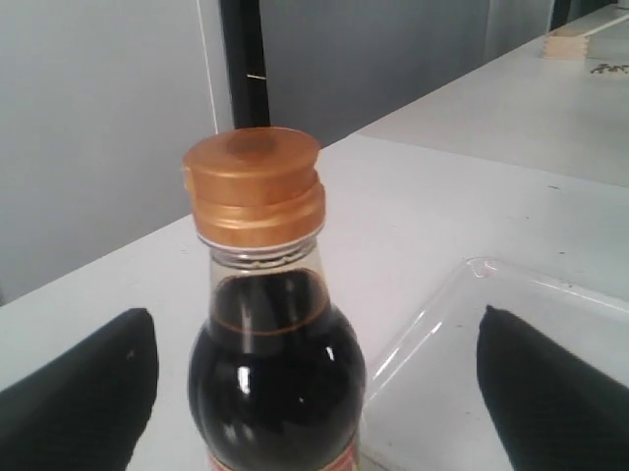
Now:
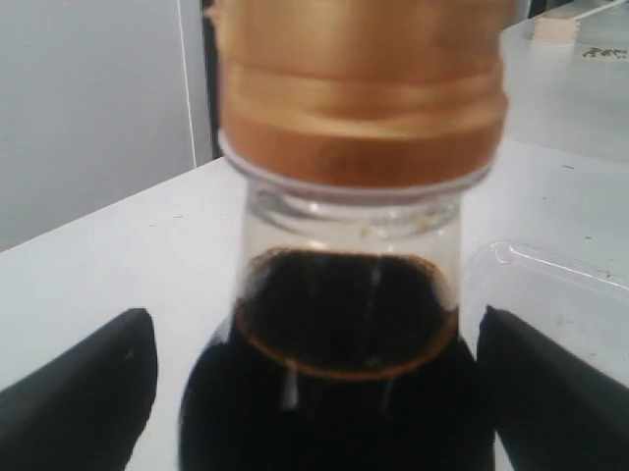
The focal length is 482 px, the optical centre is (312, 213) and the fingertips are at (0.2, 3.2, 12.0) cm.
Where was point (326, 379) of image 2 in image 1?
[264, 334]
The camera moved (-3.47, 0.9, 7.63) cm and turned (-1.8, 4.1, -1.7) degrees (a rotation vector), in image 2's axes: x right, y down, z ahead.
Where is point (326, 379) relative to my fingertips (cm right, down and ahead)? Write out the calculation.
Same point in image 1: (264, 334)
Lens distortion: small
Corrected for the turn = (264, 334) rotated by (1.8, -4.1, 1.7) degrees = (226, 317)
Shift in x = 226 - 326 = -100 px
Pixels from centre = 226 - 312 = -86 px
Depth = (focal length * move right - pixels from centre * move ahead) / shift = (482 * (-3.47) - (-86) * 7.63) / (-100) = (-1672.54 - (-656.18)) / (-100) = -1016.36 / (-100) = 10.2 cm
Right of the camera = (x - centre x) * depth / focal length = (326 - 312) * 10.2 / 482 = 0.3 cm
Down from the camera = (y - centre y) * depth / focal length = (379 - 213) * 10.2 / 482 = 3.5 cm
Offset = (right, down, depth) - fingertips = (0.3, 3.5, 10.2) - (0.2, 3.2, 12.0) = (0.1, 0.3, -1.8) cm
Between the fingers? yes
